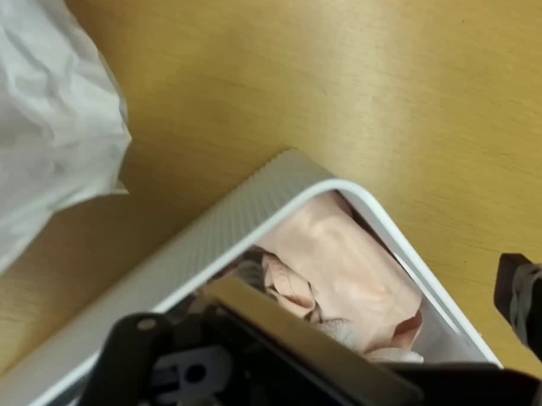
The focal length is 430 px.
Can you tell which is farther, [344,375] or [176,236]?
[176,236]

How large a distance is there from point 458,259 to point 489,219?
49 mm

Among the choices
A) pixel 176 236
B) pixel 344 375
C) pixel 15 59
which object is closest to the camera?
pixel 344 375

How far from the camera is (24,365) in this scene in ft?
1.28

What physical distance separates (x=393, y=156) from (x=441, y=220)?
0.08 meters

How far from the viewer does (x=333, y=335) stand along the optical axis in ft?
1.10

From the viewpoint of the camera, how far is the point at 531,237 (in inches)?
16.71

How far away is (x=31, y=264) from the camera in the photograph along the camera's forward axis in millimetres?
388

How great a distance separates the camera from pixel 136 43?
1.129ft

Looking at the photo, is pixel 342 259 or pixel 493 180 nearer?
pixel 342 259

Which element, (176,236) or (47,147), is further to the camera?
(176,236)

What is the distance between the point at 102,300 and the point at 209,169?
0.14 m

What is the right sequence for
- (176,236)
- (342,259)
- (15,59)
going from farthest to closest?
(176,236)
(342,259)
(15,59)

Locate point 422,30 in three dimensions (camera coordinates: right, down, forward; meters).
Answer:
(0.127, -0.145, 0.358)

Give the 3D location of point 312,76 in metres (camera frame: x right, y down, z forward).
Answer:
(0.035, -0.106, 0.362)

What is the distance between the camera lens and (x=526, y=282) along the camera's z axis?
13.8 centimetres

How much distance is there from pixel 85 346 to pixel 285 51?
25.9 centimetres

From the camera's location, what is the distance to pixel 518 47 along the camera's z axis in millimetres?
368

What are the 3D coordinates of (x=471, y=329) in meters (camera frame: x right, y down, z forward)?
(0.124, 0.078, 0.259)

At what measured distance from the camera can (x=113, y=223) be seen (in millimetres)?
383

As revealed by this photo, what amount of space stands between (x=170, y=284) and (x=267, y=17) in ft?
0.73

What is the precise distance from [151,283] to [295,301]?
0.10m

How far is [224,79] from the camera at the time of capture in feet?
1.17
